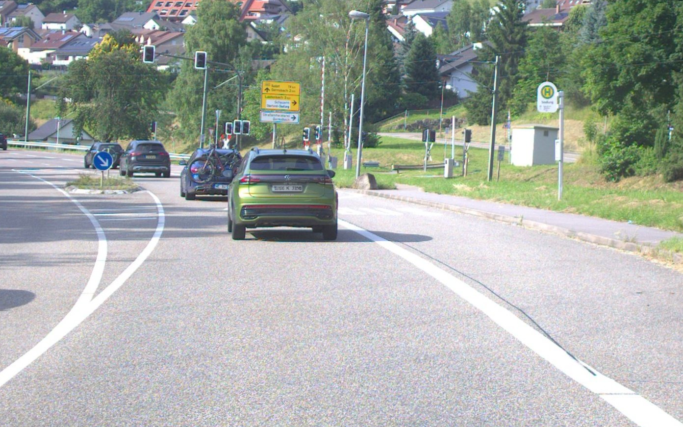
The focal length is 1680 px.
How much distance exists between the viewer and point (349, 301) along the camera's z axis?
16883 millimetres

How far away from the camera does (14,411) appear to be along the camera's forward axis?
9.84m

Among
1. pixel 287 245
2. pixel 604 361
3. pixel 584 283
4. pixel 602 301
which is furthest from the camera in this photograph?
pixel 287 245

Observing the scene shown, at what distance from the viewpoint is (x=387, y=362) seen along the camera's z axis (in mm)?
12155

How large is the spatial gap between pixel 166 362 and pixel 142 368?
403 mm

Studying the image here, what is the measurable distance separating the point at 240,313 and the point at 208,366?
379cm

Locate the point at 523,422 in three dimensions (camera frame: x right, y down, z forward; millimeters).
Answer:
(1037, 1184, 9578)

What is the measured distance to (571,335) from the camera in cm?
1413

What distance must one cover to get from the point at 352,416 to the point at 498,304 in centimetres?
698

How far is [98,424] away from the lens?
369 inches

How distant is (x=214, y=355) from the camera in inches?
494

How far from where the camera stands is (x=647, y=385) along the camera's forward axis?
1117 centimetres

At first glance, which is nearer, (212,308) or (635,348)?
(635,348)

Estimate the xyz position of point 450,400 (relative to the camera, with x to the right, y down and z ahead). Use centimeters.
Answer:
(67, 115, 1038)

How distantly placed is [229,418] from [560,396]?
2.15m

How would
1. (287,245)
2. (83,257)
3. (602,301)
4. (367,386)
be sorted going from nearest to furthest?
(367,386)
(602,301)
(83,257)
(287,245)

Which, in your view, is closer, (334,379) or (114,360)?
(334,379)

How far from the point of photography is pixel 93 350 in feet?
42.1

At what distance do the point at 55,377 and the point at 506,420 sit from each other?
3.34 m

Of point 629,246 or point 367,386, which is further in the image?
point 629,246

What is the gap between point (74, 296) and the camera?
1716 centimetres

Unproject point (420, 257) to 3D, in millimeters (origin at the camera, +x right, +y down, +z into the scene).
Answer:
(1112, 603, 23461)

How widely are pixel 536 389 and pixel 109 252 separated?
13.8 metres
